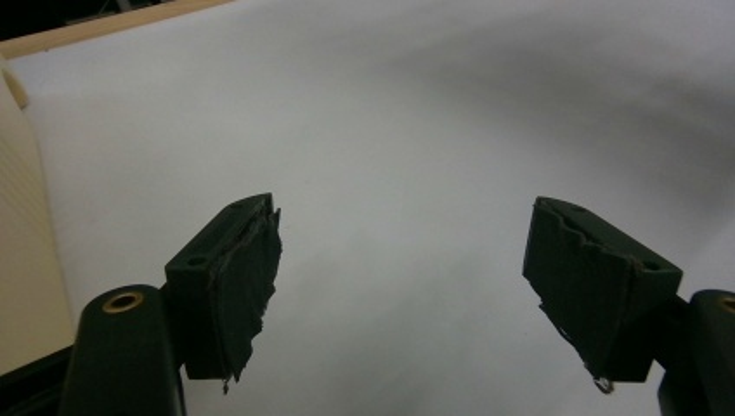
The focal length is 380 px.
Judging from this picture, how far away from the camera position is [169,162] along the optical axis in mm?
230

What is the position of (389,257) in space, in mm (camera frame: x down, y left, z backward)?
(24, -10, -185)

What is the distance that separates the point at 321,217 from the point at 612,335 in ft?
0.493

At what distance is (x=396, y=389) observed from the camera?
0.147 meters

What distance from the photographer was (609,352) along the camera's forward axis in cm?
7.2

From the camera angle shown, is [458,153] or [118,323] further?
[458,153]

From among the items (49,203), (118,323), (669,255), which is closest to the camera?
(118,323)

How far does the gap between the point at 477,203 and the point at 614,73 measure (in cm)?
19.0

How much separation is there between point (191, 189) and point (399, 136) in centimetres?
13.0

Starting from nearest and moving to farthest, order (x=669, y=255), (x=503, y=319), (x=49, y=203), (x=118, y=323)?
(x=118, y=323) < (x=503, y=319) < (x=669, y=255) < (x=49, y=203)

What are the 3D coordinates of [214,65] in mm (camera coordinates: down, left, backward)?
(-116, 124, -303)

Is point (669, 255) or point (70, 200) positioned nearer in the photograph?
point (669, 255)

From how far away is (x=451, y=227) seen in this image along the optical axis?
0.197 m

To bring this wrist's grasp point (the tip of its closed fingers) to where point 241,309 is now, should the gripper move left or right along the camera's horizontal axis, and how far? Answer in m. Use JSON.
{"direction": "left", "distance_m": 0.035}

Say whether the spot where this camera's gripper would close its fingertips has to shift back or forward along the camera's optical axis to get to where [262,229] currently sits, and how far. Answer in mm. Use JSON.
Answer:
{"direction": "back", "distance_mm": 27}

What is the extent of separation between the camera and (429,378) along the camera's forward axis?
0.149 metres

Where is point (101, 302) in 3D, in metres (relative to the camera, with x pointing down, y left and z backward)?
(0.017, 0.047, -0.066)

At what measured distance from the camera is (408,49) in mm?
317

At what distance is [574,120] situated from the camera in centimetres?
25.6

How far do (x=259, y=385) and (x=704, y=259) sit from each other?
217mm

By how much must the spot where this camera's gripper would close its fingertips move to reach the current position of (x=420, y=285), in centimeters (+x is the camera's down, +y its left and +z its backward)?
(2.8, -1.5, -6.2)

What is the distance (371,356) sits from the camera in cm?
15.5

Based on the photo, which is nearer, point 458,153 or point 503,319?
point 503,319

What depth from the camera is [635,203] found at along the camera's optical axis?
0.207 m

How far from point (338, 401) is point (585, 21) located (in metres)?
0.389

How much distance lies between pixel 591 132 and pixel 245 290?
0.824 ft

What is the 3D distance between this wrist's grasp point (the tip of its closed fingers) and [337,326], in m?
0.070
